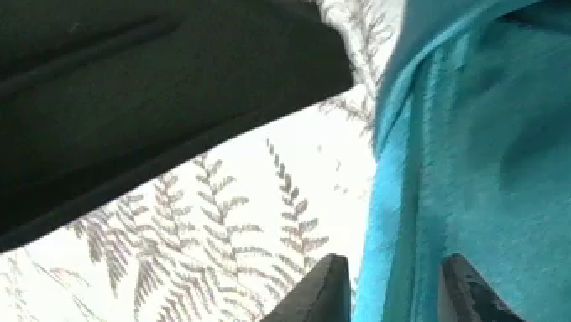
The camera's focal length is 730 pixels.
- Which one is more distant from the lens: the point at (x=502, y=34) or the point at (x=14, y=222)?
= point at (x=502, y=34)
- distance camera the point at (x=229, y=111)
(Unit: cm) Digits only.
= 13.8
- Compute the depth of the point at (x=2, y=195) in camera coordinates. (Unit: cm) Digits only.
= 13.2
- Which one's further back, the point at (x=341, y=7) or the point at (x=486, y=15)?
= point at (x=341, y=7)
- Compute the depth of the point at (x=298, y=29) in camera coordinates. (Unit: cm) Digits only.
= 13.6
